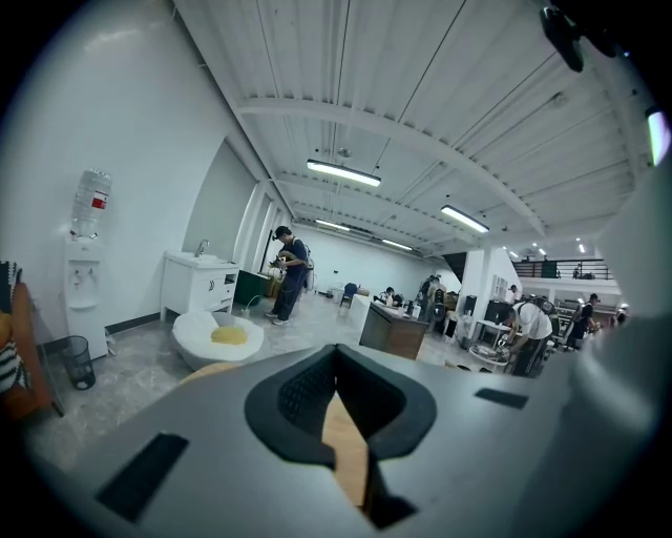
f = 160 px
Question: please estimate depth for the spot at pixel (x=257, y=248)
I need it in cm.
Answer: 385.3 cm

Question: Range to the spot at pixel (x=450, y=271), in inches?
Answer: 188.7 in

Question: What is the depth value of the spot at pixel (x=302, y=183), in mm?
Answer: 3147 mm

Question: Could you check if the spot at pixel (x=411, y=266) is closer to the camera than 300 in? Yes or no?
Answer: Yes

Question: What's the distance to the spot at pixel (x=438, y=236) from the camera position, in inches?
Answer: 161.1 in

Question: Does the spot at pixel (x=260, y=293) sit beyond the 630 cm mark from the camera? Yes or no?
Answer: No

